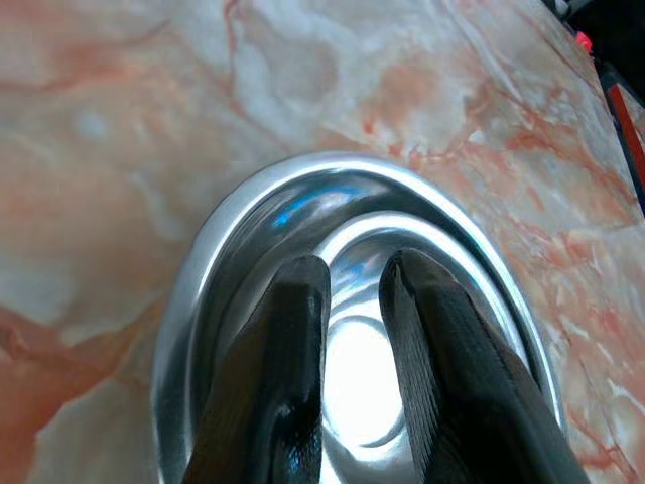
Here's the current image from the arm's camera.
Tell me the distance between the camera and pixel (155, 166). (Unit: cm) Answer: 16.0
How far back from the lens is pixel (569, 245) in cm? Answer: 35.6
Which of these two is further from the camera: pixel (98, 421), pixel (563, 186)? Answer: pixel (563, 186)
For pixel (553, 383) and pixel (217, 256), which is farther from the camera? Answer: pixel (553, 383)
Pixel (466, 256) — depth in cm? Answer: 18.1
